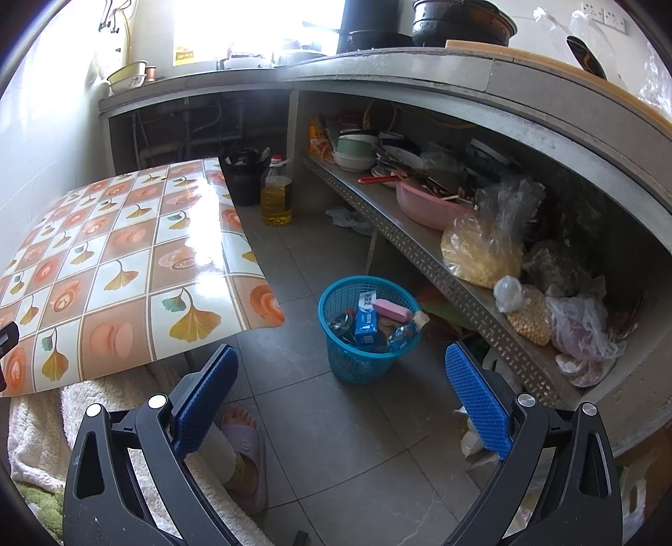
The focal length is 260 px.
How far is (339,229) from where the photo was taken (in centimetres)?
131.2

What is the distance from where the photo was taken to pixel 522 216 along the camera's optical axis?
0.476 metres

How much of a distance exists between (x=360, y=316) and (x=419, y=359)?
31.8 centimetres

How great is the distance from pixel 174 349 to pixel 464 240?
1.784 ft

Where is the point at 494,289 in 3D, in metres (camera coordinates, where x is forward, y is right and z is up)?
(0.437, 0.290, -0.026)

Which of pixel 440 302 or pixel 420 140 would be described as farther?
pixel 420 140

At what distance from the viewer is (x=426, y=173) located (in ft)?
2.173

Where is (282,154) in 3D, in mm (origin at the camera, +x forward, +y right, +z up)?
(1330, -351, 697)

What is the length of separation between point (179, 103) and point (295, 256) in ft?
3.527

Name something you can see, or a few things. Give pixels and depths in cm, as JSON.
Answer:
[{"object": "pink basin", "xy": [424, 208], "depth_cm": 60.8}, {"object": "blue plastic basket", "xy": [366, 357], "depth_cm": 52.7}, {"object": "metal shelf", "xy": [424, 248], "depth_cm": 57.7}, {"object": "pink wrapper", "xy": [393, 310], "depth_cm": 56.4}, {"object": "blue carton", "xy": [366, 326], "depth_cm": 54.7}, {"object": "oil bottle", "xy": [276, 195], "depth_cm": 120.0}]

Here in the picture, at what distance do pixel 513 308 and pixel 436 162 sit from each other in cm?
57.2

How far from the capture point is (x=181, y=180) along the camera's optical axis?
472mm

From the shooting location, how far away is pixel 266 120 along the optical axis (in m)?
1.383

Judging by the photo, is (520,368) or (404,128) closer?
(520,368)

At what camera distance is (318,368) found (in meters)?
0.717

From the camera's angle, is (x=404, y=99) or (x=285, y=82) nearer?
(x=404, y=99)

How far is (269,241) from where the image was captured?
116.7cm

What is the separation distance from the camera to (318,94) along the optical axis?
96.4 centimetres
